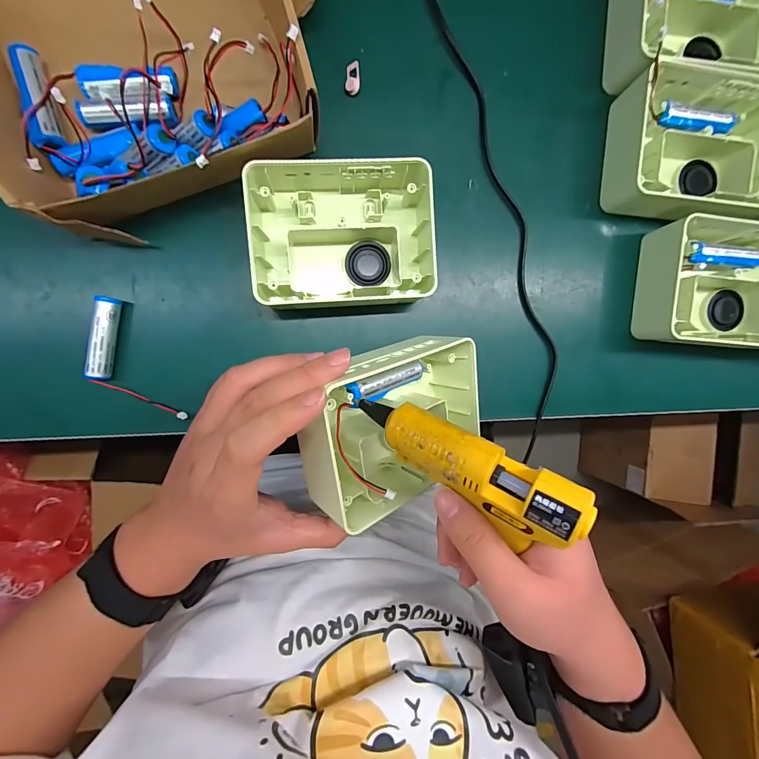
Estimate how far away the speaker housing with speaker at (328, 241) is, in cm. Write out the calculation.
Edges: (247, 233), (435, 233)
Real span ≈ 15.4 cm
Span in pixels = 435 - 247 = 188 px
Focal length ≈ 380 px
Depth = focal length * real span / span in pixels = 380 * 15.4 / 188 = 31.1 cm
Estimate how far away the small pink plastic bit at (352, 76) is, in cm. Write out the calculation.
Edges: (353, 60), (353, 96)
Real span ≈ 3.0 cm
Span in pixels = 96 - 60 = 36 px
Depth = focal length * real span / span in pixels = 380 * 3.0 / 36 = 31.7 cm
